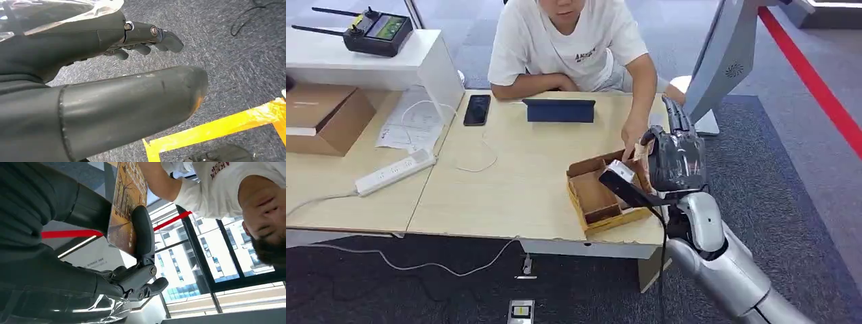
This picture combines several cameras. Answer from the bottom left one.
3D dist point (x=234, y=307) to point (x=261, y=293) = 0.58 m
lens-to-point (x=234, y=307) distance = 3.12 m
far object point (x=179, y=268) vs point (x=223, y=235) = point (x=179, y=268)
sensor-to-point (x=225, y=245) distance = 3.08 m
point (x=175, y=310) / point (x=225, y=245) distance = 2.08 m
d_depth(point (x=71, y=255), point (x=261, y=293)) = 1.00 m
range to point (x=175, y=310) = 3.86 m
